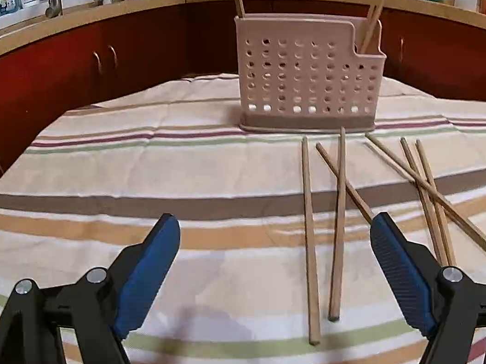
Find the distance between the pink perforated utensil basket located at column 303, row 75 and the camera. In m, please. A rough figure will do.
It's about 0.33 metres away.
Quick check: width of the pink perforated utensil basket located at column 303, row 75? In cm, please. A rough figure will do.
Looks like 18 centimetres.
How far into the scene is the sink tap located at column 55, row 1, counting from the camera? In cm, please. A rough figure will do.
The camera is 77 centimetres from the sink tap located at column 55, row 1.
